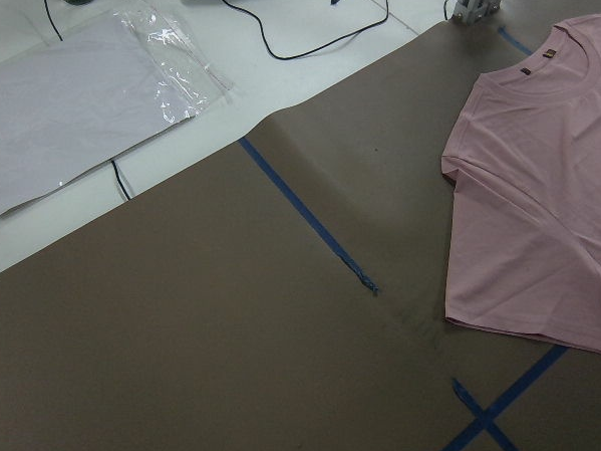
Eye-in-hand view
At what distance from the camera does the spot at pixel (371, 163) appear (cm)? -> about 55.0 centimetres
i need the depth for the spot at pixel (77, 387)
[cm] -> about 43.6 centimetres
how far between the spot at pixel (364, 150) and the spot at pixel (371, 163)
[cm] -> about 2.1 centimetres
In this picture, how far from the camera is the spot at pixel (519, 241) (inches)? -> about 19.4 inches
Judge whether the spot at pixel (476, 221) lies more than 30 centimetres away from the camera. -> yep
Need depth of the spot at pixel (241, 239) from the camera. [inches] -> about 19.9 inches
